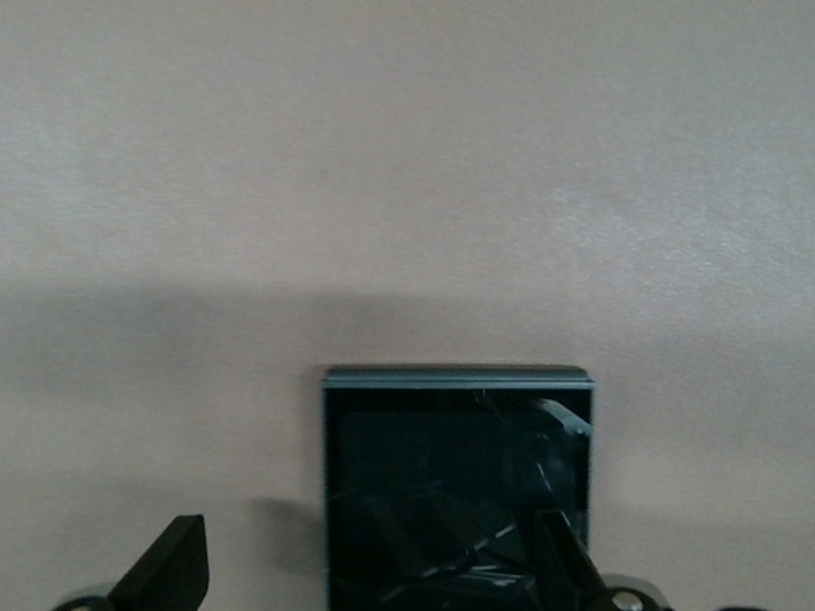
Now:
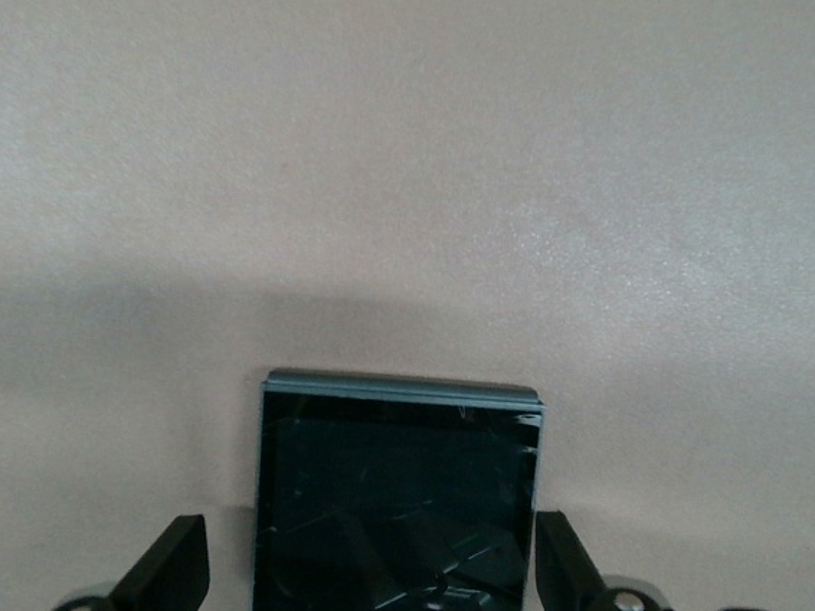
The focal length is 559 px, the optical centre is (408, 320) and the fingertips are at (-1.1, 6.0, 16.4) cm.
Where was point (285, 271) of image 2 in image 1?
[333, 273]
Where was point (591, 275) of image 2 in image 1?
[629, 253]
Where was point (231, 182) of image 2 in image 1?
[274, 191]
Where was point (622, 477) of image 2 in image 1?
[675, 448]
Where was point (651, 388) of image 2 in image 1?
[697, 358]
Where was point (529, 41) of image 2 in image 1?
[551, 28]
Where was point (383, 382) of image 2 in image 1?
[436, 371]
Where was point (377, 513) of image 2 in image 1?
[440, 497]
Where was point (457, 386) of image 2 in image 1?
[507, 370]
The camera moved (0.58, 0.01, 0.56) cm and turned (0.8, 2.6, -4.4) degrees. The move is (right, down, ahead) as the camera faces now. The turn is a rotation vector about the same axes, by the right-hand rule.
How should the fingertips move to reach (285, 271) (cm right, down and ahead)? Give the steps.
Same point in image 1: (333, 273)
Lens distortion: small
Corrected for the turn = (333, 273) rotated by (-0.8, -2.6, 4.4) degrees = (311, 274)
Disparity in x = 311 - 285 = 26 px
Pixels from centre = 311 - 408 = -97 px
Depth = (focal length * move right - pixels from centre * move ahead) / disparity = (559 * 0.58 - (-97) * 0.56) / 26 = (324.22 - (-54.32)) / 26 = 378.54 / 26 = 14.6 cm
Right of the camera = (x - centre x) * depth / focal length = (285 - 408) * 14.6 / 559 = -3.2 cm
Down from the camera = (y - centre y) * depth / focal length = (271 - 320) * 14.6 / 559 = -1.3 cm
From the fingertips = (right, down, depth) - fingertips = (-3.2, -1.3, 14.6) - (-1.1, 6.0, 16.4) = (-2.1, -7.3, -1.8) cm
Between the fingers? no
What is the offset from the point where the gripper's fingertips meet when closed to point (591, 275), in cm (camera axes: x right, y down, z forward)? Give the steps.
Same point in image 1: (629, 253)
Lens distortion: small, but the point shifts too little to triangulate reliably
Depth by eye ~ 15.2 cm
Right of the camera = (x - centre x) * depth / focal length = (591 - 408) * 15.2 / 559 = 5.0 cm
Down from the camera = (y - centre y) * depth / focal length = (275 - 320) * 15.2 / 559 = -1.2 cm
From the fingertips = (right, down, depth) - fingertips = (5.0, -1.2, 15.2) - (-1.1, 6.0, 16.4) = (6.1, -7.2, -1.2) cm
Between the fingers? no
